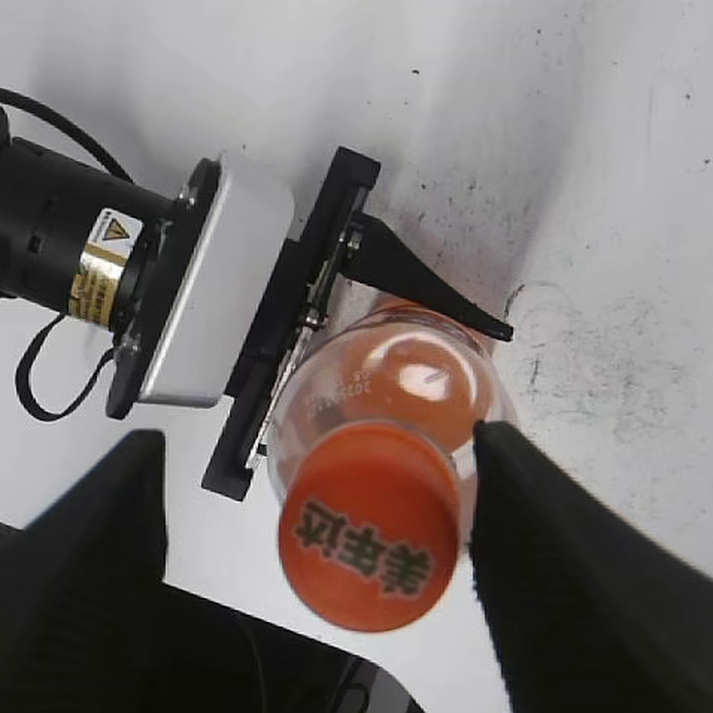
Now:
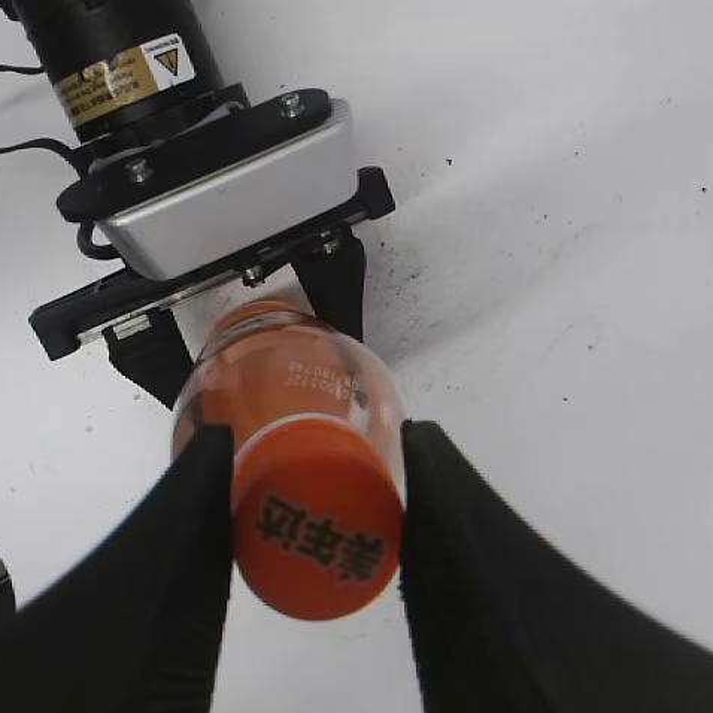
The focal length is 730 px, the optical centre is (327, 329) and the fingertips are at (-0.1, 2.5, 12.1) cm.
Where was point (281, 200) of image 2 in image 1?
[241, 270]
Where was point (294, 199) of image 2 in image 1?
[252, 256]
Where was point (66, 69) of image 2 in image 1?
[65, 300]
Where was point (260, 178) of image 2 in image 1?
[209, 269]
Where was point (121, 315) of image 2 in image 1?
[260, 426]
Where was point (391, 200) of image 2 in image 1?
[371, 160]
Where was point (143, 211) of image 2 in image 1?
[154, 369]
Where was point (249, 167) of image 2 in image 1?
[195, 270]
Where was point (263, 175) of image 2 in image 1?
[209, 265]
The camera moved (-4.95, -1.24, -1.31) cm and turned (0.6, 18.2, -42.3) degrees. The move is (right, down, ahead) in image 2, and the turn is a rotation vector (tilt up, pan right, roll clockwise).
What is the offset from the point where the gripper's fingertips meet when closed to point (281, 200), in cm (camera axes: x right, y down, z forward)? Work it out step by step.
In image 1: (241, 270)
Lens distortion: small
Corrected for the turn = (241, 270) rotated by (-0.6, -18.2, 42.3) degrees = (78, 141)
Disparity in x = 78 - 281 = -203 px
Pixels from centre = 78 - 327 = -249 px
Depth = (focal length * move right - pixels from centre * move ahead) / disparity = (730 * (-4.95) - (-249) * (-1.31)) / (-203) = (-3613.5 - 326.19) / (-203) = -3939.69 / (-203) = 19.4 cm
Right of the camera = (x - centre x) * depth / focal length = (281 - 327) * 19.4 / 730 = -1.2 cm
Down from the camera = (y - centre y) * depth / focal length = (200 - 329) * 19.4 / 730 = -3.4 cm
Offset = (right, down, depth) - fingertips = (-1.2, -3.4, 19.4) - (-0.1, 2.5, 12.1) = (-1.1, -5.9, 7.3) cm
Between the fingers? no
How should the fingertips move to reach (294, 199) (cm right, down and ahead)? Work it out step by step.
In image 1: (252, 256)
Lens distortion: small
Corrected for the turn = (252, 256) rotated by (-0.6, -18.2, 42.3) degrees = (98, 139)
Disparity in x = 98 - 294 = -196 px
Pixels from centre = 98 - 327 = -229 px
Depth = (focal length * move right - pixels from centre * move ahead) / disparity = (730 * (-4.95) - (-229) * (-1.31)) / (-196) = (-3613.5 - 299.99) / (-196) = -3913.49 / (-196) = 20.0 cm
Right of the camera = (x - centre x) * depth / focal length = (294 - 327) * 20.0 / 730 = -0.9 cm
Down from the camera = (y - centre y) * depth / focal length = (199 - 329) * 20.0 / 730 = -3.6 cm
Offset = (right, down, depth) - fingertips = (-0.9, -3.6, 20.0) - (-0.1, 2.5, 12.1) = (-0.8, -6.1, 7.9) cm
Between the fingers? no
